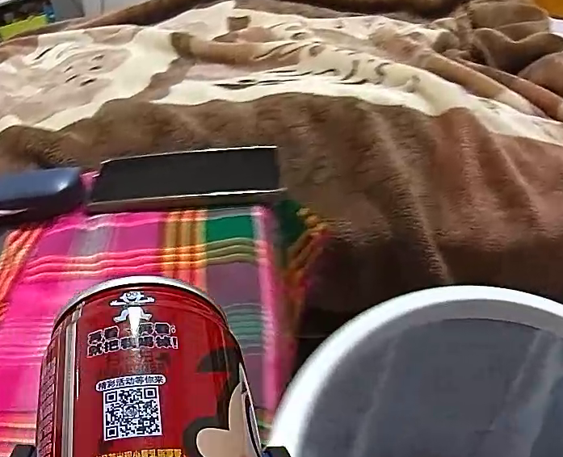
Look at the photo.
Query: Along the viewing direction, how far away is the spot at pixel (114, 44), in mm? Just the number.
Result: 1218
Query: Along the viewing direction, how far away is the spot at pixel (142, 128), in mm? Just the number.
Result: 590
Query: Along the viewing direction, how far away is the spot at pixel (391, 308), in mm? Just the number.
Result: 265
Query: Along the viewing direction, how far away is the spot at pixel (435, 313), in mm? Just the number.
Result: 272
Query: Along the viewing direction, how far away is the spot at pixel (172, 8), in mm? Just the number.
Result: 1471
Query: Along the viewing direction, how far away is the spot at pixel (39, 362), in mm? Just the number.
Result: 244
